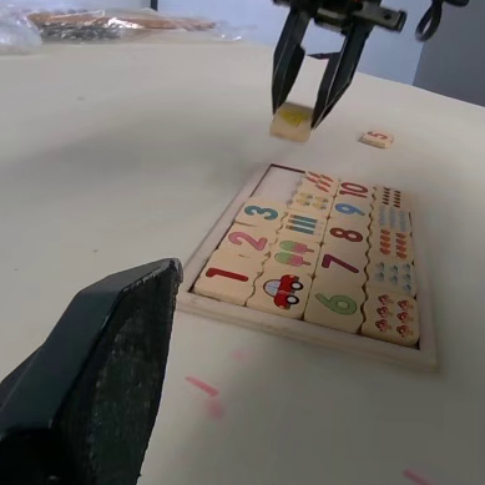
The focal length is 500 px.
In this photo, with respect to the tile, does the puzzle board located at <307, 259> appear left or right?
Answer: right
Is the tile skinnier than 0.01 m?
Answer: nope
